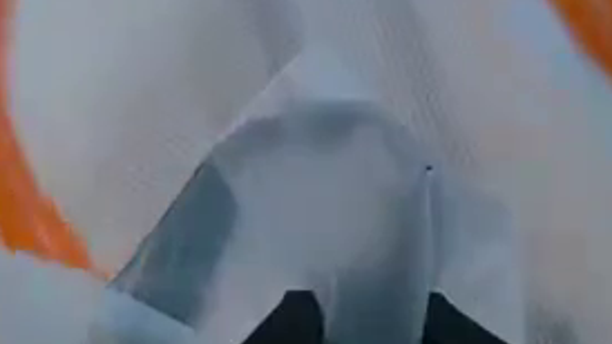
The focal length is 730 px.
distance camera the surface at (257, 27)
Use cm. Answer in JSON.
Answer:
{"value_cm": 22}
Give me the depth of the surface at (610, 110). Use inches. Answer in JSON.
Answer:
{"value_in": 9}
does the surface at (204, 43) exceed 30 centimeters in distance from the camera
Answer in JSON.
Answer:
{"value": false}
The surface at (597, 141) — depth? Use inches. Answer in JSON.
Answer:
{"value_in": 8}
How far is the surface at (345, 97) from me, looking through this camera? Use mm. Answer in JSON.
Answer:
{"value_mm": 210}
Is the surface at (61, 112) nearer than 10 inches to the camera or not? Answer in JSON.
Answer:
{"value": true}
